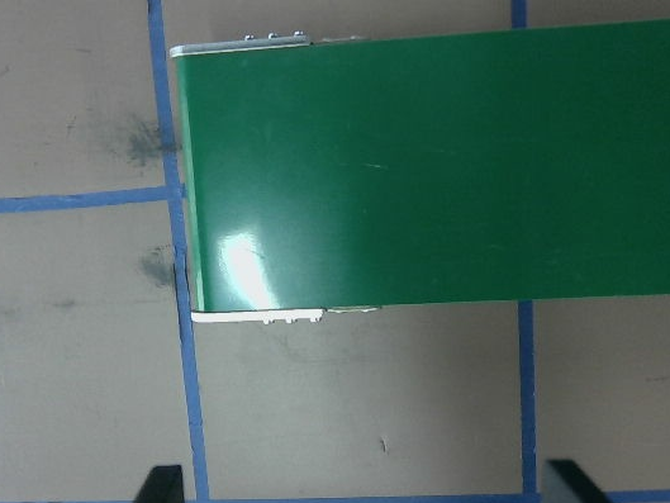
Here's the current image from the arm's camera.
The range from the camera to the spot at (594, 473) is 17 in.
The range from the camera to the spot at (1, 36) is 16 in.
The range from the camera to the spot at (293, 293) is 14 in.
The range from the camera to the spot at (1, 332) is 17 in.
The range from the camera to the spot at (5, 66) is 16 in.
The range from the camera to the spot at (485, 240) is 13 in.
